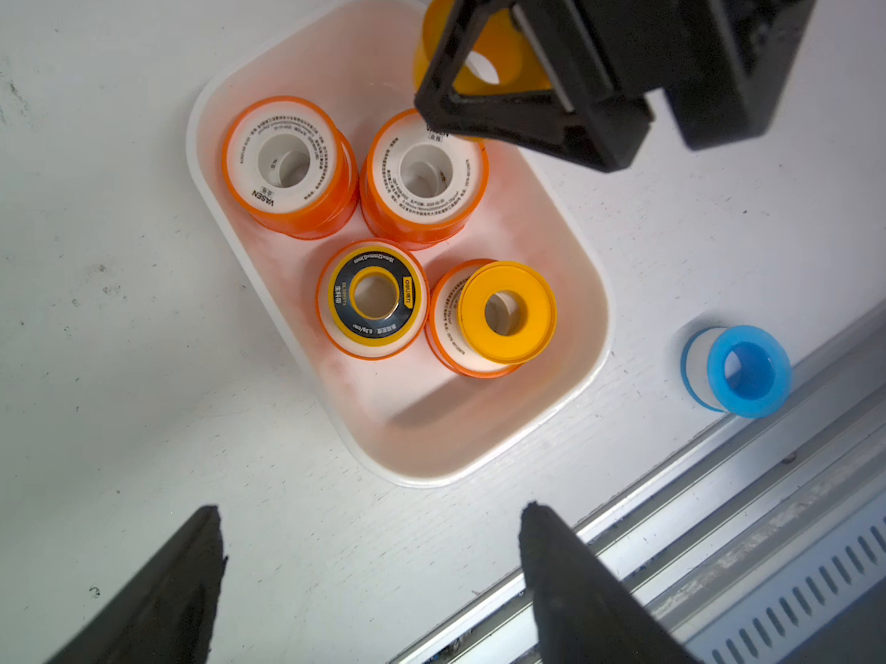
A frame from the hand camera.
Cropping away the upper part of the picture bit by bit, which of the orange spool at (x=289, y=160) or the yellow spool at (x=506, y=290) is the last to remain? the yellow spool
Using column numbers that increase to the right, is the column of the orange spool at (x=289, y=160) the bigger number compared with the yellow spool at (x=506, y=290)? no
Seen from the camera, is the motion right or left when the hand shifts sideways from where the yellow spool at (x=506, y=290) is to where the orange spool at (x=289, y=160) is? left
